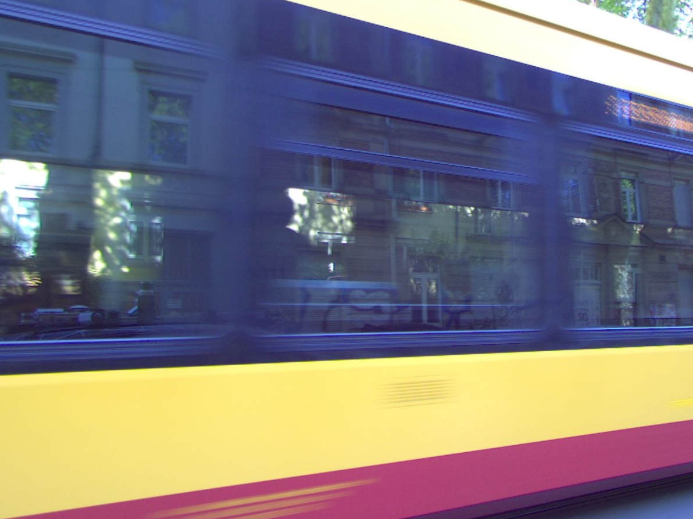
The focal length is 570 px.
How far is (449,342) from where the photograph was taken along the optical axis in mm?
2843

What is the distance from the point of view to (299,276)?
5096mm

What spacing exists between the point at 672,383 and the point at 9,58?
395cm

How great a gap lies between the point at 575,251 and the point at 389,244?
53.2 inches

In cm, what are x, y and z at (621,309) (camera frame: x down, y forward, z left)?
(30, 345, -174)

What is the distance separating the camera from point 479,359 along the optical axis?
9.77ft

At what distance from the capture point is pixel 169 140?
457 cm

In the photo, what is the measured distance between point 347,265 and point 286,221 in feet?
7.65

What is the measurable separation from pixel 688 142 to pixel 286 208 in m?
3.19

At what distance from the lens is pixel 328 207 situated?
9.11 ft

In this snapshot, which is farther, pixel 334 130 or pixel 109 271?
pixel 334 130

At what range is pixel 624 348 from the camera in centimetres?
342

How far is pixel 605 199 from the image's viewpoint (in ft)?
11.2

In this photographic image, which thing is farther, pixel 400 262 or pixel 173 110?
pixel 173 110

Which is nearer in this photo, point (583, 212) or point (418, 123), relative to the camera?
point (418, 123)

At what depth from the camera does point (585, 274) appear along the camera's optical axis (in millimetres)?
3492

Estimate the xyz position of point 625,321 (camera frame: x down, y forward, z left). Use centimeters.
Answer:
(37, 344, -177)

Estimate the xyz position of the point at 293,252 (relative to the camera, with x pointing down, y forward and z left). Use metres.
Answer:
(-0.05, 4.36, 0.38)

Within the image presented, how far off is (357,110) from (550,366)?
175 cm

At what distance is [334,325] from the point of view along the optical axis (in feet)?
8.76

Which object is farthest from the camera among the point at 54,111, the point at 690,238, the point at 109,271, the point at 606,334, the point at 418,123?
the point at 690,238

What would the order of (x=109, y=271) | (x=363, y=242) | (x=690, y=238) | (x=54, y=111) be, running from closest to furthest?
(x=109, y=271) < (x=363, y=242) < (x=54, y=111) < (x=690, y=238)

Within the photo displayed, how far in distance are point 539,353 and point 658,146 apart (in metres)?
1.73
